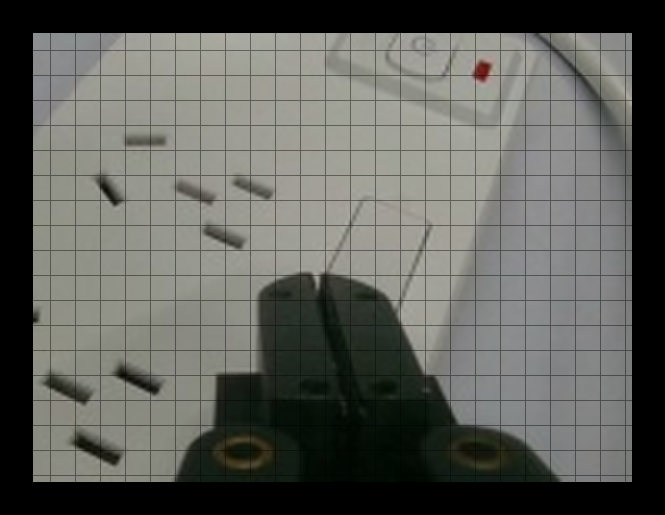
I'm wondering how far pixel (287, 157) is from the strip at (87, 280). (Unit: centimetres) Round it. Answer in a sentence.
I'd say 5 cm.
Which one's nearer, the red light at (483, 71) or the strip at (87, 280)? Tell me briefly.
Closer: the strip
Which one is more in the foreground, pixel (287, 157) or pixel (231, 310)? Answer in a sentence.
It's pixel (231, 310).
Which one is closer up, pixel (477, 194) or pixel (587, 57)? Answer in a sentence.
It looks like pixel (477, 194) is nearer.
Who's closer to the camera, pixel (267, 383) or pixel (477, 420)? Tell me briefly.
pixel (267, 383)
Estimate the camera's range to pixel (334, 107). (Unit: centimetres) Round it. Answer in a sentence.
The camera is 15 cm from pixel (334, 107).
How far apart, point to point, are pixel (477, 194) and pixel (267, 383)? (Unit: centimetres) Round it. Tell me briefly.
About 8 cm apart.
